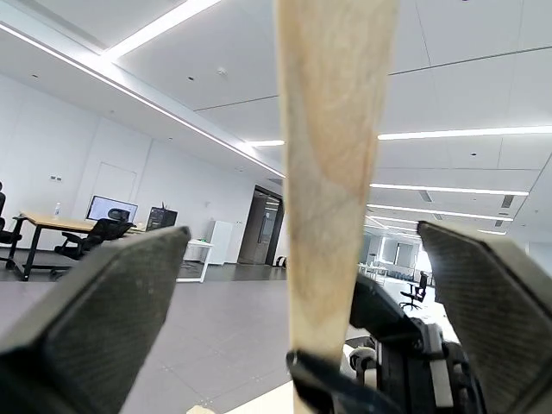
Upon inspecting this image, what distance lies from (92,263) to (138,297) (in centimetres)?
1.3

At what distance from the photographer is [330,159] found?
8.9 cm

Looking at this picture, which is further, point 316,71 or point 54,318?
point 316,71

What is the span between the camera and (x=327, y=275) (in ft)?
0.357

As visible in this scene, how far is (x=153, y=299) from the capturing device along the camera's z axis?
0.072 metres

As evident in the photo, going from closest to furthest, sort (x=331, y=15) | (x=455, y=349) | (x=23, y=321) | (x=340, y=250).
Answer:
(x=23, y=321)
(x=331, y=15)
(x=340, y=250)
(x=455, y=349)

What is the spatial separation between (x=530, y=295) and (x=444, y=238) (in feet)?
0.088

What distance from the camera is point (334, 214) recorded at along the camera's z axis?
0.098 m

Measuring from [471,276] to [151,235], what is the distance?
85 mm

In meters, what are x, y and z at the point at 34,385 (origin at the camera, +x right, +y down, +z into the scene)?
(-0.042, 0.027, 0.042)

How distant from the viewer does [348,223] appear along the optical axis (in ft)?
0.325

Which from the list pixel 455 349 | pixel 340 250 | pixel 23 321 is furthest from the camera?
pixel 455 349

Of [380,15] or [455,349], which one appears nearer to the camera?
[380,15]

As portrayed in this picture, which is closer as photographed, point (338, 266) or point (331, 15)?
point (331, 15)

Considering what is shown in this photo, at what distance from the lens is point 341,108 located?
8.3cm

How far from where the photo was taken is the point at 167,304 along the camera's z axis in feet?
0.260

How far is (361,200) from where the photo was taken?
0.097 m

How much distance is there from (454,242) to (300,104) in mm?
61

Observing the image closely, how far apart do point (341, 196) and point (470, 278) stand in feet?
0.152

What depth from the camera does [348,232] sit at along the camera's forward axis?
10.0cm

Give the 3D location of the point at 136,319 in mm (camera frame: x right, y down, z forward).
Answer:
(-39, 25, 66)

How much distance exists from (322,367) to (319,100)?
0.128 metres

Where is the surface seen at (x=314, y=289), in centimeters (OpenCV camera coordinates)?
(1.1, 3.0, 11.4)
